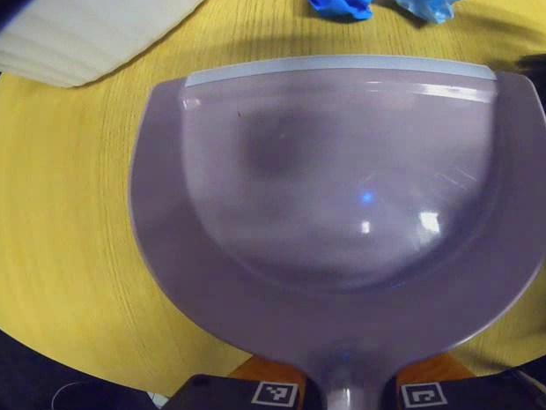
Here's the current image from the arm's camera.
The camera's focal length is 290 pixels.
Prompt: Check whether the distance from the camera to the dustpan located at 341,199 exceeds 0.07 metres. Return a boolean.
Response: True

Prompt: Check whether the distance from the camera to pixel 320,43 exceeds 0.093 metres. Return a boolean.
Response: True

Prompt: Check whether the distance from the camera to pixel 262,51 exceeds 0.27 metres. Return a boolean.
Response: False

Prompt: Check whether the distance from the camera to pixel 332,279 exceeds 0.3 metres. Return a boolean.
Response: False

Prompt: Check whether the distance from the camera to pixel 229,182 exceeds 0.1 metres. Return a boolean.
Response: True

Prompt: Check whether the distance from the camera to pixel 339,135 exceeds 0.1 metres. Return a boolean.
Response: True

